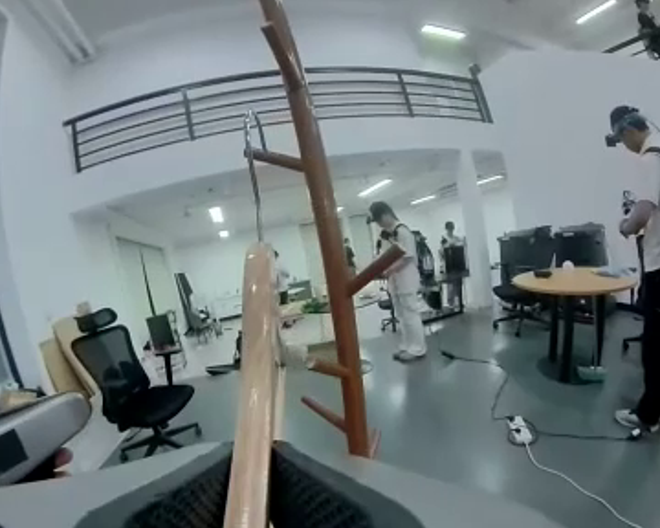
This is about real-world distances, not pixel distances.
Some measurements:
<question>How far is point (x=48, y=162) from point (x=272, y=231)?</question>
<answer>It's about 473.5 cm.</answer>
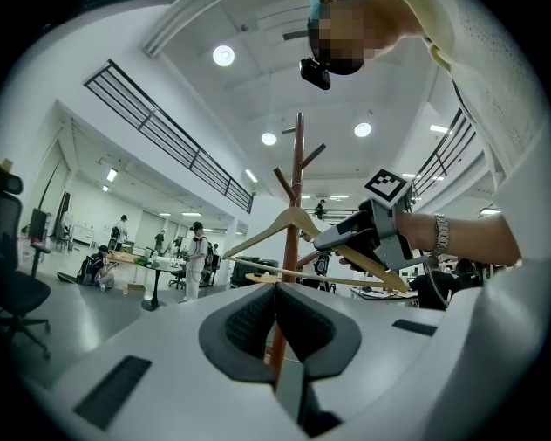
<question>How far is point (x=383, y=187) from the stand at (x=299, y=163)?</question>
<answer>It's about 24.3 cm.</answer>
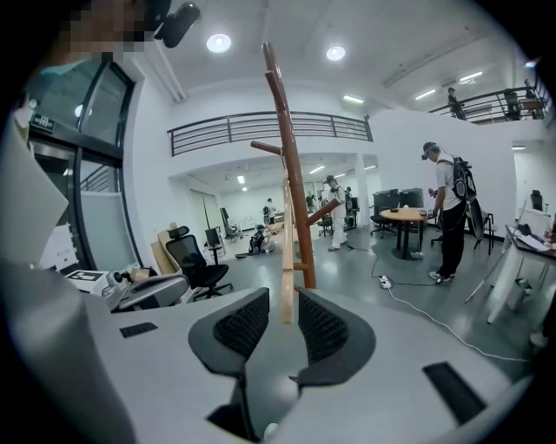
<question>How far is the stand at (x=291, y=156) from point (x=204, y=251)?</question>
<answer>It's about 468.5 cm.</answer>
